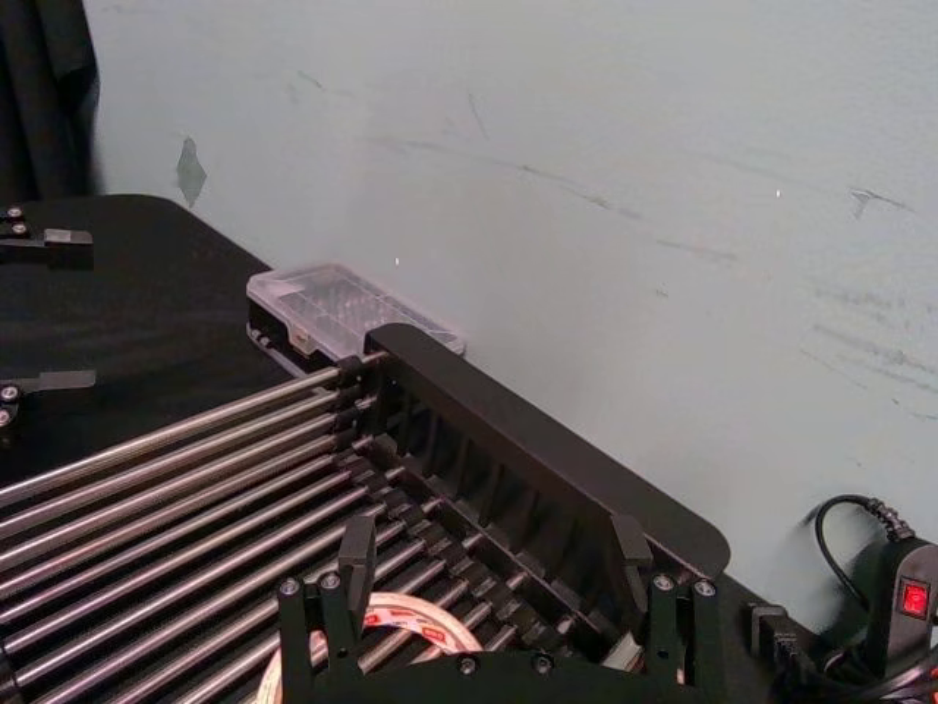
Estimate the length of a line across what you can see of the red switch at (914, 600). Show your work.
Actual span ≈ 1.5 cm
Edges: (914, 580), (914, 616)
Span in the image = 616 - 580 = 36 px
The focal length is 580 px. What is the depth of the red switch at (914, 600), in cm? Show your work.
Depth = focal length * actual span / span in the image = 580 * 1.5 / 36 = 24.2 cm
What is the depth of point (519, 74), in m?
0.34
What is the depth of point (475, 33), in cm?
35.2
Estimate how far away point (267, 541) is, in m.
0.29
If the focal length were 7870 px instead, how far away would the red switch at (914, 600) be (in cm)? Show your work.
Depth = focal length * actual span / span in the image = 7870 * 1.5 / 36 = 327.9 cm
